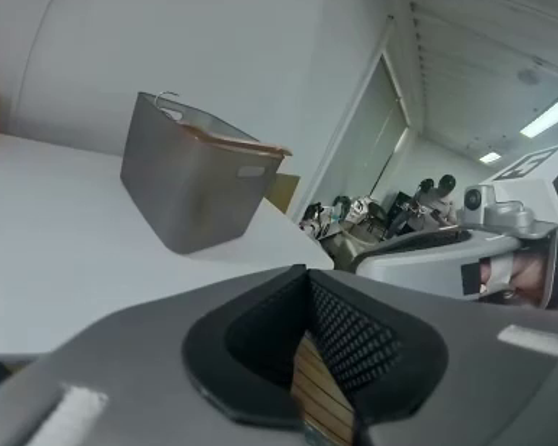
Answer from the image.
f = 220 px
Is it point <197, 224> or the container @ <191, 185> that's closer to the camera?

Looks like the container @ <191, 185>.

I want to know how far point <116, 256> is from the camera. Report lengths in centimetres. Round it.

36 cm from the camera.

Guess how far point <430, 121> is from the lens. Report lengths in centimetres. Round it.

Estimated at 393 cm.

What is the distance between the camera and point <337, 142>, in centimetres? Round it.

Estimated at 188 cm.

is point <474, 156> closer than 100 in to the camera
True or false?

False

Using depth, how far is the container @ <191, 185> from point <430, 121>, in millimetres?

I get 5533 mm.

